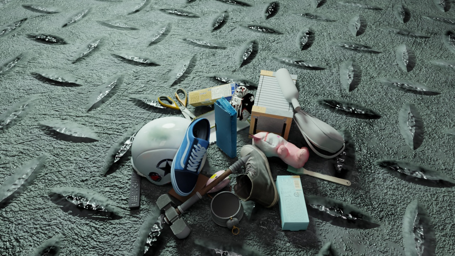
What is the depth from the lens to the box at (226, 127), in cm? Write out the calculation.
Edges: (224, 97), (228, 156)
Actual size parallel to the image plane ≈ 19.9 cm
Apparent size = √((228 − 224)² + (156 − 97)²) = 59 px
Focal length ≈ 330 px
Depth = focal length × actual size / apparent size = 330 × 19.9 / 59 = 111.3 cm
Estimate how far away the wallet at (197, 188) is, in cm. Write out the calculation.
Edges: (172, 196), (208, 177)
Actual size parallel to the image plane ≈ 13.5 cm
Apparent size = √((208 − 172)² + (196 − 177)²) = 41 px
Depth = focal length × actual size / apparent size = 330 × 13.5 / 41 = 108.7 cm
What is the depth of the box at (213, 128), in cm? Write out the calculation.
Edges: (209, 141), (249, 123)
Actual size parallel to the image plane ≈ 17.2 cm
Apparent size = √((249 − 209)² + (141 − 123)²) = 44 px
Depth = focal length × actual size / apparent size = 330 × 17.2 / 44 = 129.0 cm
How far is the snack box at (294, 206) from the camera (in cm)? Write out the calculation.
Edges: (288, 175), (296, 231)
Actual size parallel to the image plane ≈ 17.5 cm
Apparent size = √((296 − 288)² + (231 − 175)²) = 57 px
Depth = focal length × actual size / apparent size = 330 × 17.5 / 57 = 101.3 cm
